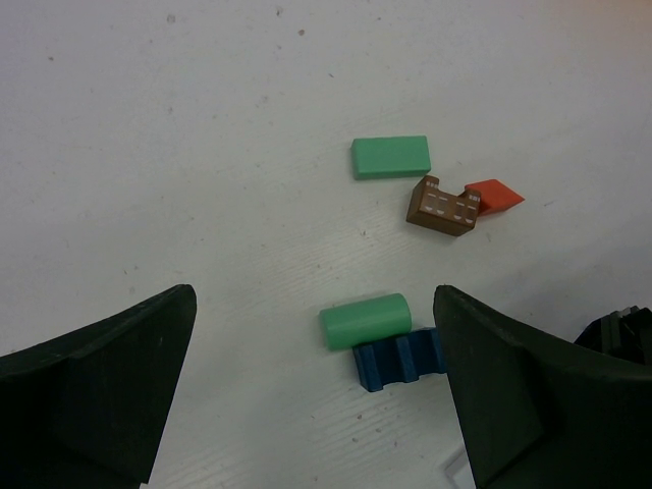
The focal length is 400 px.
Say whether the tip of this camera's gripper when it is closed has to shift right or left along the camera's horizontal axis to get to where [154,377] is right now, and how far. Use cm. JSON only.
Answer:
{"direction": "left", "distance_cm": 4.5}

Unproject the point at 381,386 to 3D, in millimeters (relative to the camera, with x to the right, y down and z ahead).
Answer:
(32, 91, 260)

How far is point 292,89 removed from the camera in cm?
32.4

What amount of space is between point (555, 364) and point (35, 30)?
411 millimetres

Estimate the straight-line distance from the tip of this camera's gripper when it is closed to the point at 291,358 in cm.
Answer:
14.7

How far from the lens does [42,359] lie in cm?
8.1

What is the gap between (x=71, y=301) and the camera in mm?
274

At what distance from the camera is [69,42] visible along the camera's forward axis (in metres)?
0.311

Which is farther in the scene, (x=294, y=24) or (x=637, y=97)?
(x=637, y=97)

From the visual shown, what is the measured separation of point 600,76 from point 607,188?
0.367ft

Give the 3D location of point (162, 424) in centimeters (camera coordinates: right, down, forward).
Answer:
(-5.3, 5.6, 12.4)

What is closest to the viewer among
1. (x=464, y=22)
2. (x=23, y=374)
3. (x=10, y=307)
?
(x=23, y=374)

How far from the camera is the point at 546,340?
8.9cm

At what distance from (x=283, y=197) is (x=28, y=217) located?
18.3cm

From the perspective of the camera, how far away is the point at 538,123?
0.353 m

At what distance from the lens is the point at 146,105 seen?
308mm

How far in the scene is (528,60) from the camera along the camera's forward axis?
1.189ft

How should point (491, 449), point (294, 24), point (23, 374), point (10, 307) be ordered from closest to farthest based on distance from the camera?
point (23, 374) < point (491, 449) < point (10, 307) < point (294, 24)

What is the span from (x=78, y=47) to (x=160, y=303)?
296mm

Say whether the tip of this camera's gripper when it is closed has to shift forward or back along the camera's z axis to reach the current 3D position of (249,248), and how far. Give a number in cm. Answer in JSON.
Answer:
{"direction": "forward", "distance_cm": 14.7}

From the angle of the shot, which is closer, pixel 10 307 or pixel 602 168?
pixel 10 307

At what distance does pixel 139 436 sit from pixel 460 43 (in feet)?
1.247

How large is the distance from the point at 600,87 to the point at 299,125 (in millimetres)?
289

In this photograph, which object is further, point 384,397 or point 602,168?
point 602,168

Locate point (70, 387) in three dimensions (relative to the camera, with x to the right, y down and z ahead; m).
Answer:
(-0.054, 0.029, 0.081)

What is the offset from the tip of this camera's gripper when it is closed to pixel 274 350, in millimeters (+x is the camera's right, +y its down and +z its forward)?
(-33, 49, 134)

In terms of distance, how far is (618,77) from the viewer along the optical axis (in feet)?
1.227
